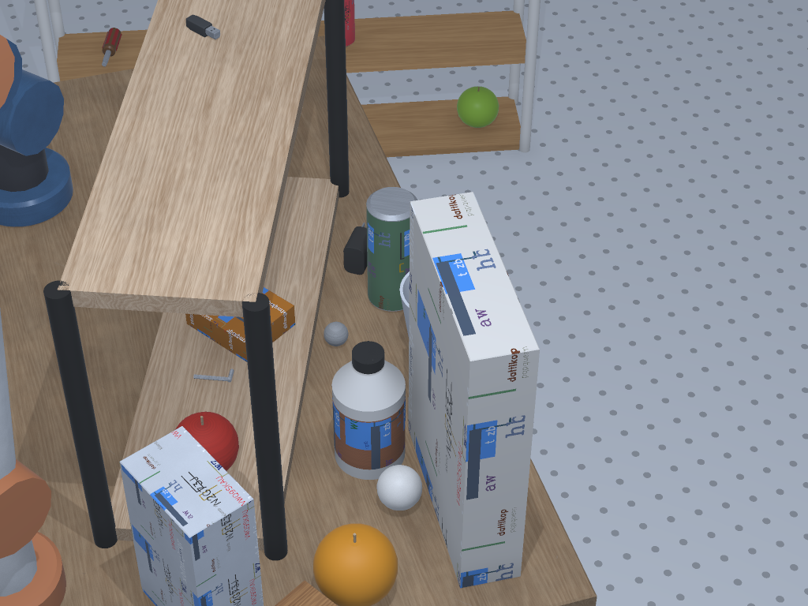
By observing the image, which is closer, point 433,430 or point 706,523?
point 433,430

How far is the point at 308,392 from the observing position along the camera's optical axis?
166.1 cm

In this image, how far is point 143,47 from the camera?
1.546 meters

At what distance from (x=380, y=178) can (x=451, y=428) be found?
1.860 feet

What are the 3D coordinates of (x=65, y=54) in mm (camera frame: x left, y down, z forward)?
(616, -451, 2996)

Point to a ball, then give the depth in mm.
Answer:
(335, 334), 1691 mm

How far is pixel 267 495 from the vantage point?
4.740ft

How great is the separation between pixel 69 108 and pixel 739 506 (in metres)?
1.185

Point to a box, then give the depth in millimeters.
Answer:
[469, 387], 1304 millimeters

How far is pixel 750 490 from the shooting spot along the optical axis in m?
2.535

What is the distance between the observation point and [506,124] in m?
3.177

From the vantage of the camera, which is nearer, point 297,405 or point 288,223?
point 297,405

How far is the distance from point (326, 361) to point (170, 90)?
13.63 inches

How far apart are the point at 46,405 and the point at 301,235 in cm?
34.2

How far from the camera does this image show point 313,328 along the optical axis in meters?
1.709

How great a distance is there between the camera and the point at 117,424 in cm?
162.8

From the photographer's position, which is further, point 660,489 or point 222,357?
point 660,489

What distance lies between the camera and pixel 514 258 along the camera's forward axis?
2918mm

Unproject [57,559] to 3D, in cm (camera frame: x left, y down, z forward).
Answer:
(30.8, 22.8, 146.7)
